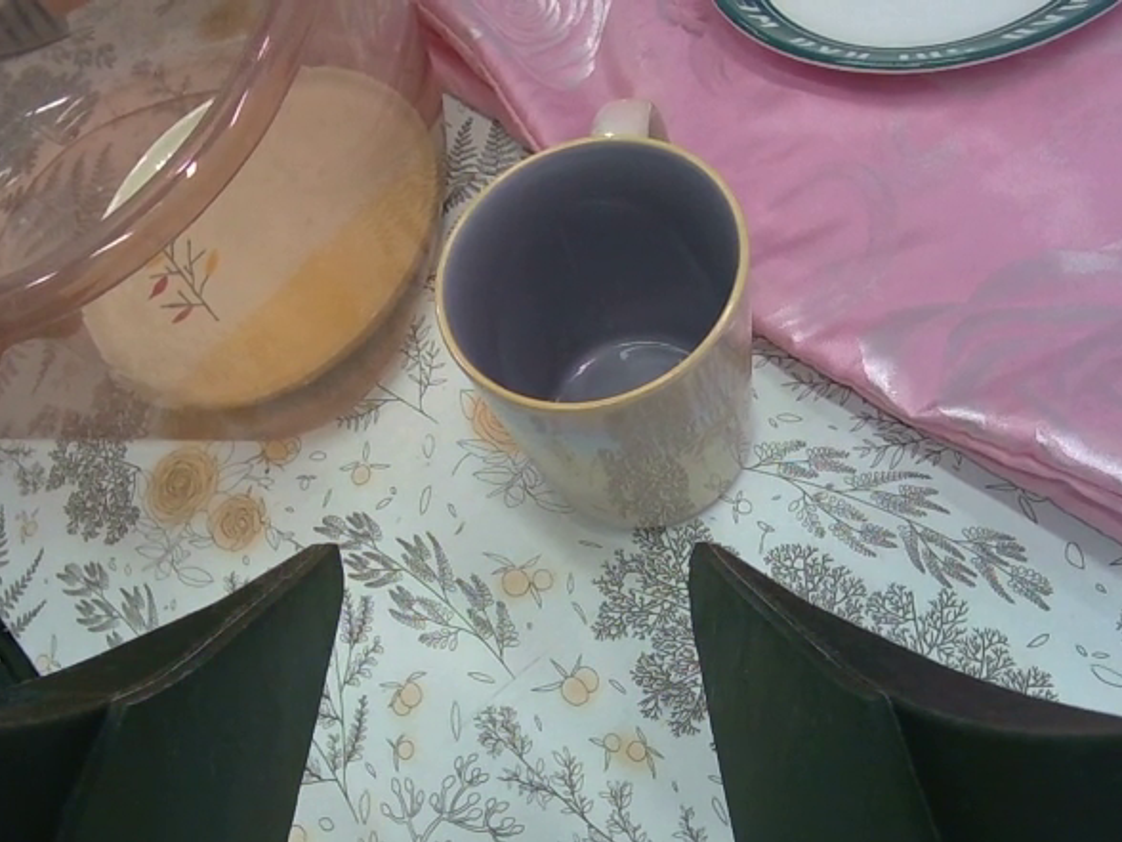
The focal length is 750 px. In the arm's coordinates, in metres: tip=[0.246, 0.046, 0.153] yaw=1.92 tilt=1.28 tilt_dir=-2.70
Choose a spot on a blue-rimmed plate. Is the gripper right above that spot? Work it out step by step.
Blue-rimmed plate: pixel (882, 37)
Spot straight below the gripper: (619, 662)
Gap right in the picture ≈ 0.130 m
Gap up in the picture ≈ 0.259 m
Picture right, in the arm's axes = (cos(yaw), sin(yaw)) = (cos(1.92), sin(1.92)) = (-0.342, 0.940)
Picture up, in the arm's axes = (-sin(yaw), cos(yaw)) = (-0.940, -0.342)
Move = gap right × picture right + gap up × picture up = 0.130 × (-0.342, 0.940) + 0.259 × (-0.940, -0.342) = (-0.288, 0.034) m
Target = tip + move = (0.246, 0.046) + (-0.288, 0.034) = (-0.042, 0.080) m
Length of the move = √((-0.288)² + 0.034²) = 0.290 m
Lined up (within 0.02 m)? 0.290 ≥ 0.02, so no
